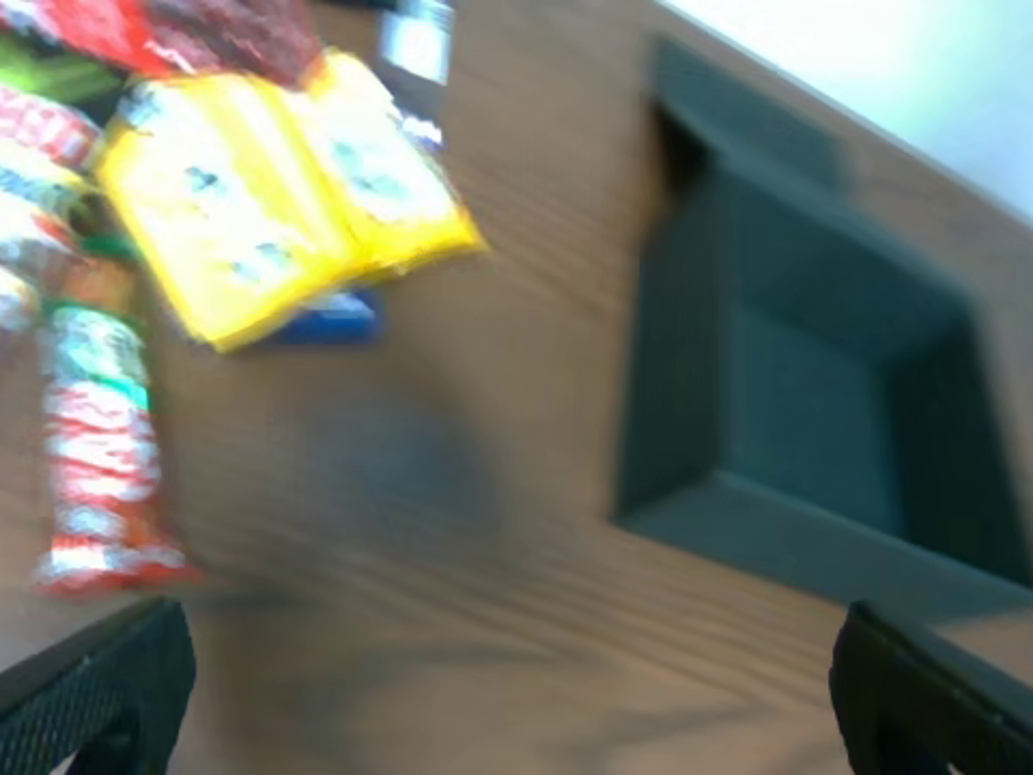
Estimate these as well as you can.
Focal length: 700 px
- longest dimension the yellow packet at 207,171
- 0.104 m
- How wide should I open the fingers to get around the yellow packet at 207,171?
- 0.072 m
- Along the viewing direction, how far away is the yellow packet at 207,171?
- 0.261 m
